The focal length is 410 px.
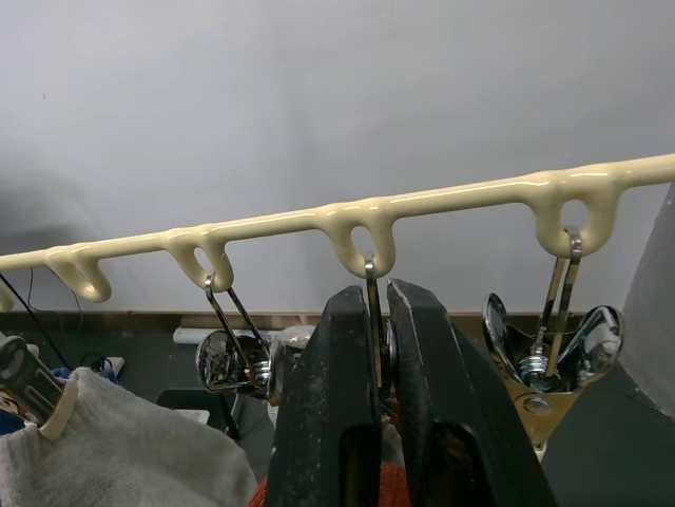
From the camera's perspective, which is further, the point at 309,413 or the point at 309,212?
the point at 309,212

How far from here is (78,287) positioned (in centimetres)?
14.1

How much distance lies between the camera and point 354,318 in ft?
0.262

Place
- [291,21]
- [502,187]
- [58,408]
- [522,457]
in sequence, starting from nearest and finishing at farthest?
[522,457] → [502,187] → [58,408] → [291,21]

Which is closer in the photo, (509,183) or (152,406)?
(509,183)

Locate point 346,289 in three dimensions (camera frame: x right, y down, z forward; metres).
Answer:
(0.001, 0.009, 0.099)

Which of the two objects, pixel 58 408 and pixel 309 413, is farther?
pixel 58 408

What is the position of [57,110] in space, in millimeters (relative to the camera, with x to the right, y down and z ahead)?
(-557, -280, 792)

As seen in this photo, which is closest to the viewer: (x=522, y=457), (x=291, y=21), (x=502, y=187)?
(x=522, y=457)

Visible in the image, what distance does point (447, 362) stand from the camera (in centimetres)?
6.8

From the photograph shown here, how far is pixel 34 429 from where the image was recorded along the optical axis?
0.145m

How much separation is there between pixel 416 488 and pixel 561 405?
82 mm

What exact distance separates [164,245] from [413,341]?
0.289ft

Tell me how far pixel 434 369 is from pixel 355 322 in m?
0.018

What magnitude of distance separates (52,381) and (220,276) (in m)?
0.088

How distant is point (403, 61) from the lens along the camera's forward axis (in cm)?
63.7

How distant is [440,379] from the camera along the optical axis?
65 mm

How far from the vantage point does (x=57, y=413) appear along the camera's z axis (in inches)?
5.99

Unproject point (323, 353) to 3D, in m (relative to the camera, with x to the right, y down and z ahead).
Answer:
(-0.003, 0.018, 0.072)

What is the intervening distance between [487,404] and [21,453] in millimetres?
160

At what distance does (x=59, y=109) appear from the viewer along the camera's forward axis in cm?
79.0

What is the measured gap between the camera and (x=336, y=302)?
3.47 inches

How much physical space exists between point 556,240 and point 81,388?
0.602ft
